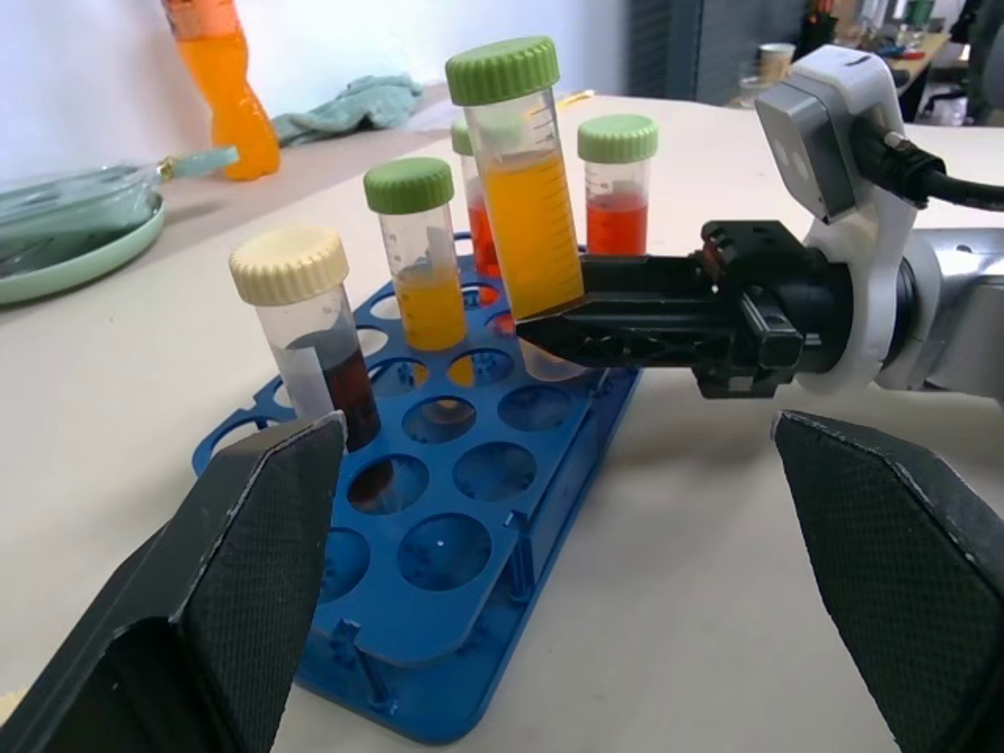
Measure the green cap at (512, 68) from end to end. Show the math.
Real size ≈ 3.2 cm
Edge pixels: (447, 82), (555, 60)
Apparent size = √((555 - 447)² + (82 - 60)²) = 110 px
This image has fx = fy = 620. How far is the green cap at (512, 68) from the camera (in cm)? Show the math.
Depth = focal length × real size / apparent size = 620 × 3.2 / 110 = 18.0 cm
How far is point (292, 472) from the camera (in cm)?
8.1
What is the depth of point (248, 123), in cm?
62.3
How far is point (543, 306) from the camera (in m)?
0.226
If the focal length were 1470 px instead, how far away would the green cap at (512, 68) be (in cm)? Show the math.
Depth = focal length × real size / apparent size = 1470 × 3.2 / 110 = 42.8 cm
